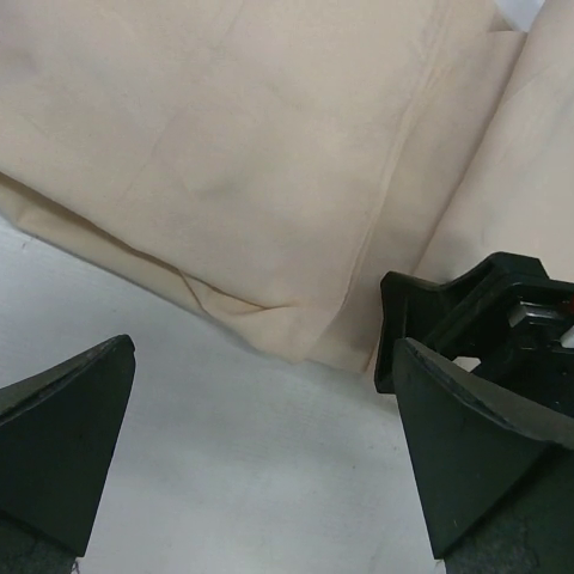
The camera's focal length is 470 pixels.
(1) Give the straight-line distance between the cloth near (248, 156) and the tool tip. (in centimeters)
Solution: about 16.6 centimeters
